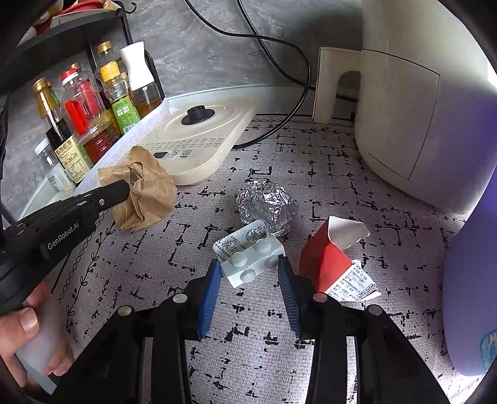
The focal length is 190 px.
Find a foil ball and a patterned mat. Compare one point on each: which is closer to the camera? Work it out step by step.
Foil ball: at (266, 205), depth ~ 13.0 cm
Patterned mat: at (280, 357), depth ~ 9.4 cm
Compare the depths: 9.4 < 13.0
Answer: patterned mat
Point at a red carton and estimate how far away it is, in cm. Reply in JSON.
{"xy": [329, 261], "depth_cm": 9.7}
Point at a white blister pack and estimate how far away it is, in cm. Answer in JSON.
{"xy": [253, 258], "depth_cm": 11.8}
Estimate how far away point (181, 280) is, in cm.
13.8
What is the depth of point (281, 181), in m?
0.195
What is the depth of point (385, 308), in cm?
9.9
